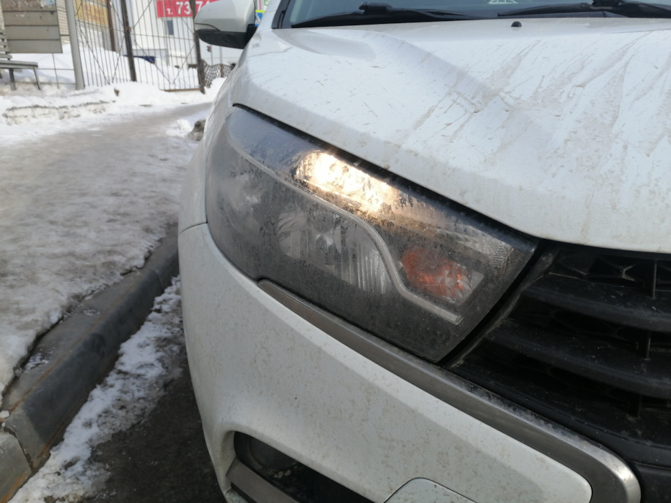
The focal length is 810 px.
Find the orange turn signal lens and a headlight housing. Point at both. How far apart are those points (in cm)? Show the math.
Orange turn signal lens: at (436, 274), depth ≈ 104.3 cm
Headlight housing: at (354, 236), depth ≈ 107.8 cm
Offset in the image plane ≈ 11.7 cm
Depth offset = 107.8 − 104.3 = 3.5 cm
Straight-line distance = √(offset in the image plane² + depth offset²) = √(11.7² + 3.5²) = 12.2 cm
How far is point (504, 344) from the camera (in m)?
1.02
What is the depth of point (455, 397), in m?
1.01
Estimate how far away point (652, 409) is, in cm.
99.3
